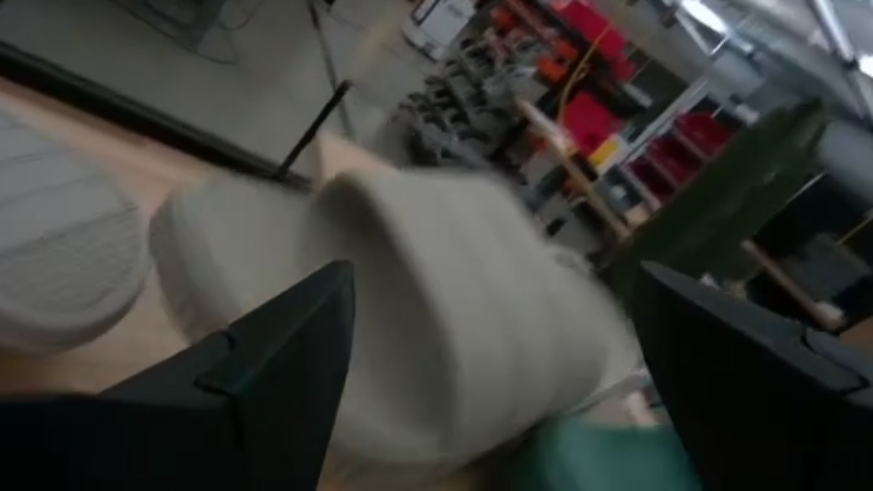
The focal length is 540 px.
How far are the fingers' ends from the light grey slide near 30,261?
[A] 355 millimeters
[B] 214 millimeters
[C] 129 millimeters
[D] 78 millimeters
[B] 214 millimeters
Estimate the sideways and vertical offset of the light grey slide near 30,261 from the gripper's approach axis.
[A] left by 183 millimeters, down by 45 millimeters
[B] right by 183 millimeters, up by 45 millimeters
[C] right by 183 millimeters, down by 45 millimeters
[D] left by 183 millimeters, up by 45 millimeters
[A] left by 183 millimeters, down by 45 millimeters
